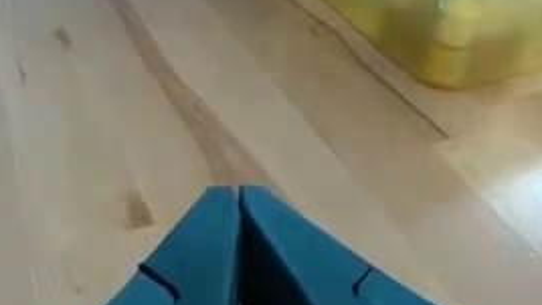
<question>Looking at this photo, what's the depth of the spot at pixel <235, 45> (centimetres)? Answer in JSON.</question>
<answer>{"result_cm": 37}</answer>
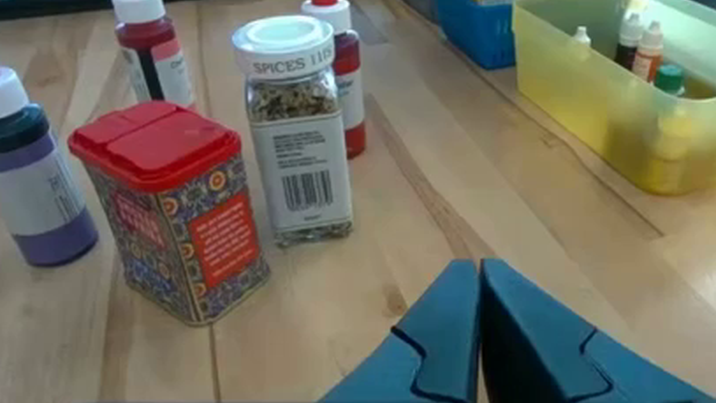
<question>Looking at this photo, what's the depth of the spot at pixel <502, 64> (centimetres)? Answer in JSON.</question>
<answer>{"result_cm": 46}</answer>
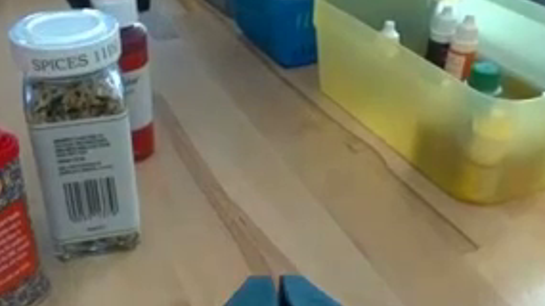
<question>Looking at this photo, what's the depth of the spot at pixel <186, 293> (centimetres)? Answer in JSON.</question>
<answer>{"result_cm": 28}</answer>
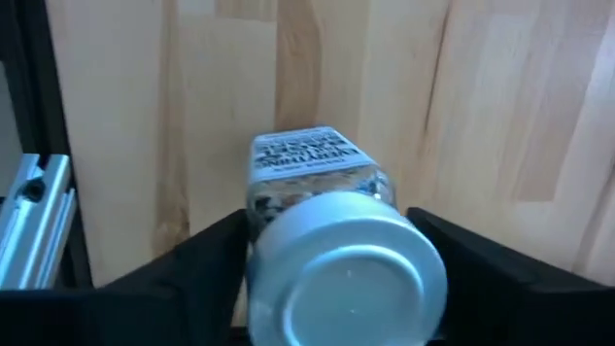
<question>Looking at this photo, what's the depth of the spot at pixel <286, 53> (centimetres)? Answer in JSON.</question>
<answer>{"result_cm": 15}</answer>
